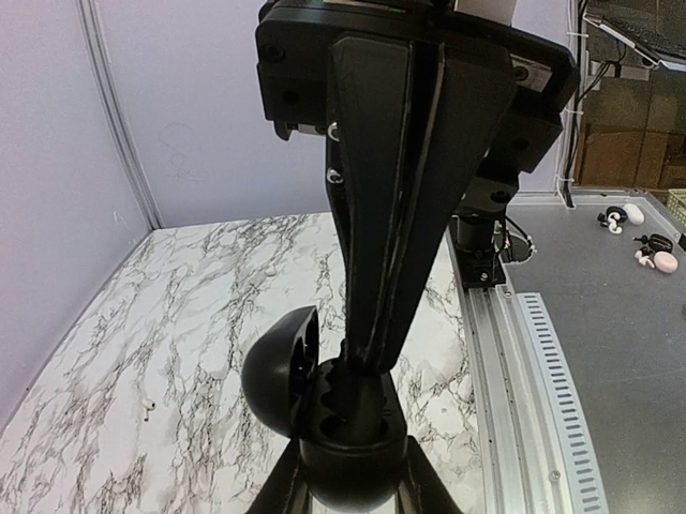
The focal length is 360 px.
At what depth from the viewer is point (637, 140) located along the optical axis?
6.604 ft

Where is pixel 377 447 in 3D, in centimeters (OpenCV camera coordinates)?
(0.6, 3.7, 6.6)

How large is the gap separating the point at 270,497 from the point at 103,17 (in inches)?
38.55

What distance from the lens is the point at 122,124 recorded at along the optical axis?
727 millimetres

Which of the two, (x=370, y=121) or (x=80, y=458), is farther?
(x=80, y=458)

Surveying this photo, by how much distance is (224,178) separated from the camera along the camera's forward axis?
805 mm

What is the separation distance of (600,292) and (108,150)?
3.446ft

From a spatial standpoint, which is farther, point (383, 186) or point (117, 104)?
point (117, 104)

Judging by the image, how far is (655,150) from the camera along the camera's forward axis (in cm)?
202.0

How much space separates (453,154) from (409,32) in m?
0.035

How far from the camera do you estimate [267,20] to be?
81mm

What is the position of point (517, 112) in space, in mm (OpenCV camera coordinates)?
(53, -47, 99)

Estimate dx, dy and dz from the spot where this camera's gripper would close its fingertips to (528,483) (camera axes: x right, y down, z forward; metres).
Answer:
(0.174, 0.161, 0.185)

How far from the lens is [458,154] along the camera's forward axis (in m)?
0.073

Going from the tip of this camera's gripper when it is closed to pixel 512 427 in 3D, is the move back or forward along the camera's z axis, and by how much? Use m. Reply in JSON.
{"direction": "forward", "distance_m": 0.238}

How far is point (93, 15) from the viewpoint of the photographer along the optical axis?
55.7cm

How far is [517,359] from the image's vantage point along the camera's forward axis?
404 mm

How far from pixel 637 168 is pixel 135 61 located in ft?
10.289

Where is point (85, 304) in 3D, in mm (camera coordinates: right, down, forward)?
(-560, 86, 623)

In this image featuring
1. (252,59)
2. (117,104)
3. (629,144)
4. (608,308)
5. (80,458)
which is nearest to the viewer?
(80,458)

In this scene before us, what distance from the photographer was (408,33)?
7.7 centimetres

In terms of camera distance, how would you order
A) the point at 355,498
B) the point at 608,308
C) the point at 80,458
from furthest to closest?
1. the point at 608,308
2. the point at 80,458
3. the point at 355,498

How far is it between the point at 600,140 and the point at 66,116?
9.579 ft

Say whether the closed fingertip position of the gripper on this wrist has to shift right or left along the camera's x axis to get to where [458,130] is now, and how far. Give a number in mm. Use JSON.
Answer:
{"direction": "right", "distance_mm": 23}

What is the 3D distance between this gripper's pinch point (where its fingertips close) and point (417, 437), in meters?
0.289

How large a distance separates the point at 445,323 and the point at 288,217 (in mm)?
437
